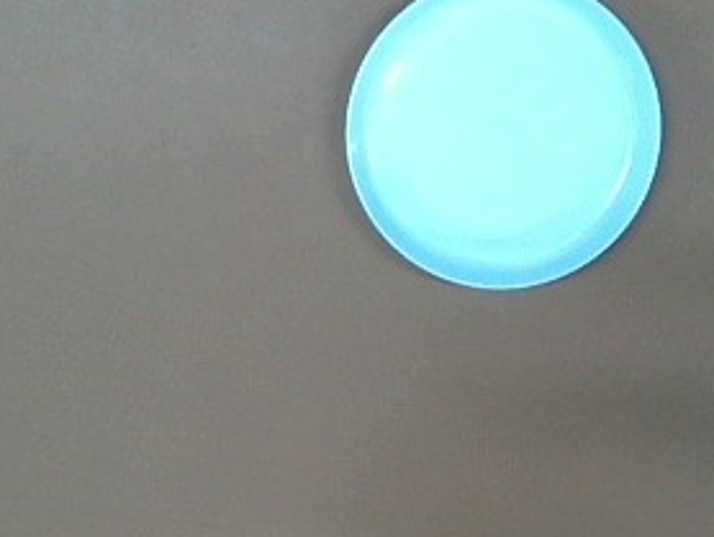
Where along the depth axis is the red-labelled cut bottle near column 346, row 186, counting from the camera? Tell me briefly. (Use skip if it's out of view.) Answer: skip
The point at column 687, row 44 is less than 40 inches from camera, true? Reply YES or NO. Answer: YES.
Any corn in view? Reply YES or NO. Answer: NO.
What's the z-distance of the blue plate near column 502, row 134 from the camera? Tell me briefly. (Use skip if it's out of view.) Answer: Maybe 23.7 inches.
Is the gap between the camera and the point at column 597, row 286 smaller than 40 inches? Reply YES or NO. Answer: YES.
